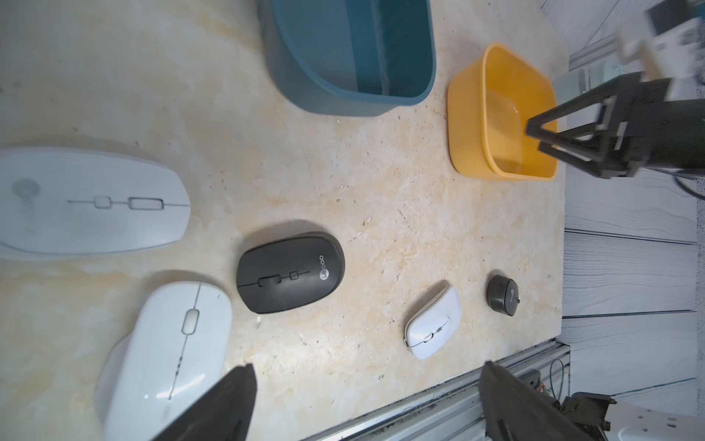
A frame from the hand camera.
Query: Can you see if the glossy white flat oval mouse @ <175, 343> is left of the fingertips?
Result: yes
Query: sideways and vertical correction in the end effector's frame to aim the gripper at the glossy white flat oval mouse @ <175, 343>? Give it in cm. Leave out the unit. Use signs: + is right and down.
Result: [-12.1, 4.7]
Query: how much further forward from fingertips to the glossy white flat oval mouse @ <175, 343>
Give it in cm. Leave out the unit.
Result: 5.1
